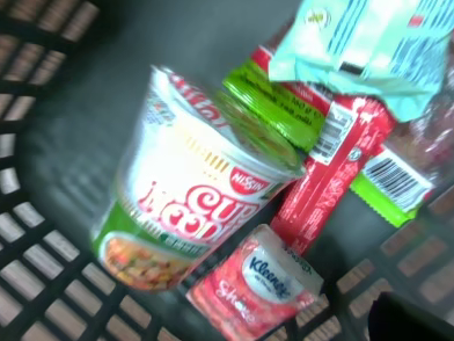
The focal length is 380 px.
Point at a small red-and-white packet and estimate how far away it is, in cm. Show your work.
Pixel: (257, 289)
Edges: (227, 259), (284, 320)
Span in pixels = √((284 - 227)² + (320 - 259)²) = 83 px
Actual span ≈ 5.0 cm
Depth = focal length × actual span / span in pixels = 380 × 5.0 / 83 = 22.9 cm
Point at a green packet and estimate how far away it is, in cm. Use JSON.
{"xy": [270, 101], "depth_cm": 22.0}
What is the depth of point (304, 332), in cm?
23.1
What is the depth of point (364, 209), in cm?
24.5
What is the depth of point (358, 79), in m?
0.177
